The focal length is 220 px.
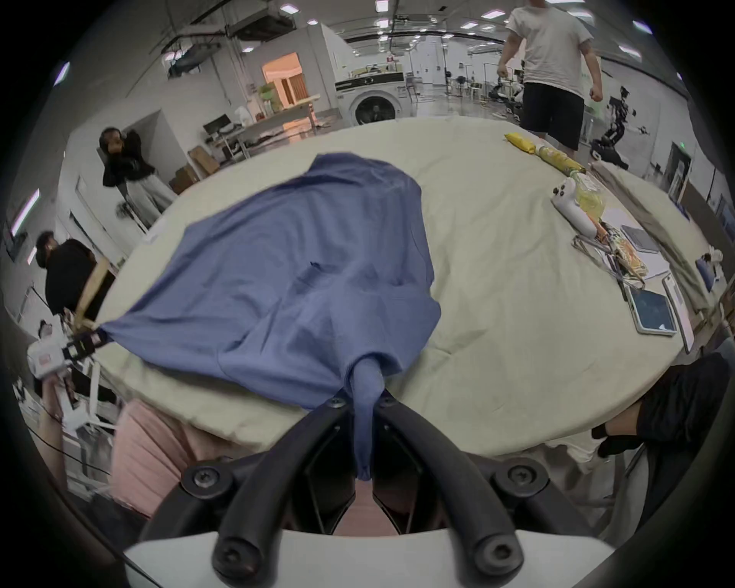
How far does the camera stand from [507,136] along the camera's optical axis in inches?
19.00

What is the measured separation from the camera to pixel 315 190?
0.42 m

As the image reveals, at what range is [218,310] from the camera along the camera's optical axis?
0.910ft

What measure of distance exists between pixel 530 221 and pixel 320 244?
0.34 m

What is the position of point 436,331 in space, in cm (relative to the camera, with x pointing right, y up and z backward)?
(7.1, -3.8, -21.8)

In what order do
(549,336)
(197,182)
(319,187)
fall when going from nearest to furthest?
(549,336)
(319,187)
(197,182)

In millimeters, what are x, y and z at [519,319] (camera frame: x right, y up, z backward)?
(166, -27, -202)

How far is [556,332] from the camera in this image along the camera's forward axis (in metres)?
0.18

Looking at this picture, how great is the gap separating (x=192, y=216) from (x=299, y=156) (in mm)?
459

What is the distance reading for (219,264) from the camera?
350mm

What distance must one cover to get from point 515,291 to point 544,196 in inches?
10.87

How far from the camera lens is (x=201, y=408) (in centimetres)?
21.3

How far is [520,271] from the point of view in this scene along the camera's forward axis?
0.767 feet

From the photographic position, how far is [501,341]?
19.4 centimetres

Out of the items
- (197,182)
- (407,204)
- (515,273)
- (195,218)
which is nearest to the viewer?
(515,273)

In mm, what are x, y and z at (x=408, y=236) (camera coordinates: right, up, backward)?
(54, 78, -283)

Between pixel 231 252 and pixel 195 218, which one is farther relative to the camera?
pixel 195 218

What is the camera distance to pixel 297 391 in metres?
0.14

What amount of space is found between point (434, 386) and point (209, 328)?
0.992ft

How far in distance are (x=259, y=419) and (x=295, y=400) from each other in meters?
0.11

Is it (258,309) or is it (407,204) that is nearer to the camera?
(258,309)

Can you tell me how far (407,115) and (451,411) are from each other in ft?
6.99
